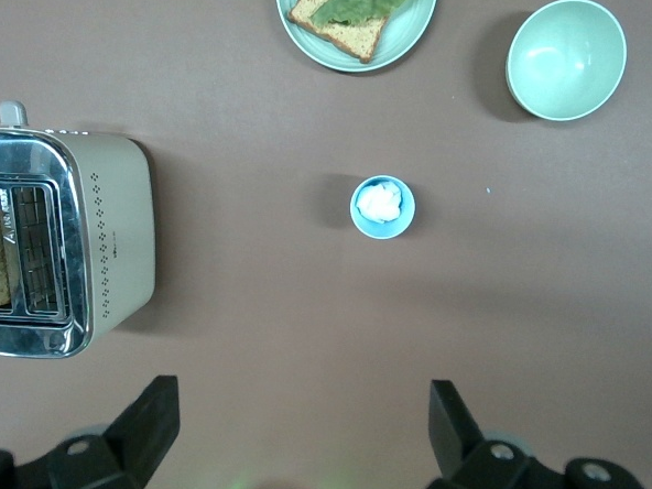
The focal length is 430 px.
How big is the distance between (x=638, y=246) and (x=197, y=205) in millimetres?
619

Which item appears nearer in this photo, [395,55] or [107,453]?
[107,453]

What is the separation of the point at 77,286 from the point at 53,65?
0.33 meters

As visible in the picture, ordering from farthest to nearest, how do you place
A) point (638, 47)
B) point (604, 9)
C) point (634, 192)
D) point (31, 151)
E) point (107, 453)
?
point (634, 192), point (638, 47), point (604, 9), point (31, 151), point (107, 453)

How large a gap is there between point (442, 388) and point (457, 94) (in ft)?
1.64

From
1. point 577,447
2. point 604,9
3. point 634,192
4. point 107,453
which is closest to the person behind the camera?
point 107,453

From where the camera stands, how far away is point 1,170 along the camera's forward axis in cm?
43.1

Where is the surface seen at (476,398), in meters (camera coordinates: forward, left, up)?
(0.645, -0.229, -0.234)

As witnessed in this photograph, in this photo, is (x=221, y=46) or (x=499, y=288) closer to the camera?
(x=221, y=46)

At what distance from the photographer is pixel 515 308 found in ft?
2.00

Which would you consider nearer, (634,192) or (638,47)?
(638,47)

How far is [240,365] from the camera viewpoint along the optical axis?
660mm

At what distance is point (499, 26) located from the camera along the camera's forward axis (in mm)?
534

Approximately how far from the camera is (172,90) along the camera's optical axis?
22.74 inches

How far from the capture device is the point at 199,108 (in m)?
0.58

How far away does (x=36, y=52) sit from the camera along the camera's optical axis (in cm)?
57.8

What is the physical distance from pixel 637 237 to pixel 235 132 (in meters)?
0.57

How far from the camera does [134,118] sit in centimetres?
58.9

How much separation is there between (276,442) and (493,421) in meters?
0.34

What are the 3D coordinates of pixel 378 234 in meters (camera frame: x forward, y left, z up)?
(0.538, -0.066, 0.013)

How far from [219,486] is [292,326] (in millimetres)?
314

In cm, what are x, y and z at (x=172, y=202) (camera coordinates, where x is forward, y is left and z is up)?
(61.1, 21.9, 6.1)

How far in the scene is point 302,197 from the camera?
0.60m
